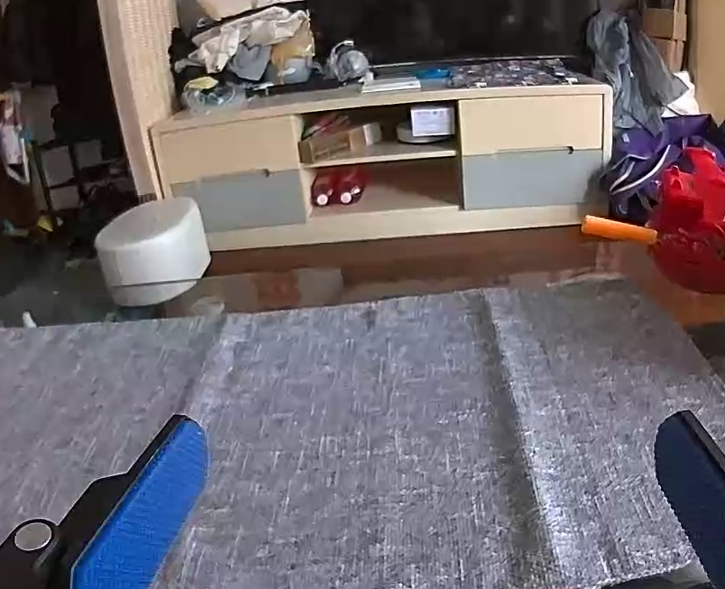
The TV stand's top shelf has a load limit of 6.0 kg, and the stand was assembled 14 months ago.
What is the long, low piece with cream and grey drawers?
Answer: A TV stand
Give me the direct distance from the red basket located at (724,234) to the point at (547,553). I need it in inches. Use a full sentence.
Answer: From the red basket located at (724,234) to the point at (547,553) it is 16 in.
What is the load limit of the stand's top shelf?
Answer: The top shelf's load limit is 6.0 kg.
distance from camera to the red basket located at (724,234)? I need it in inches. Use a full sentence.
Answer: In this image, the depth of the red basket located at (724,234) is roughly 20 in.
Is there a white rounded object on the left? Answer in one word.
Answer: Yes
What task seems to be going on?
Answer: Handling or spreading a grey cloth
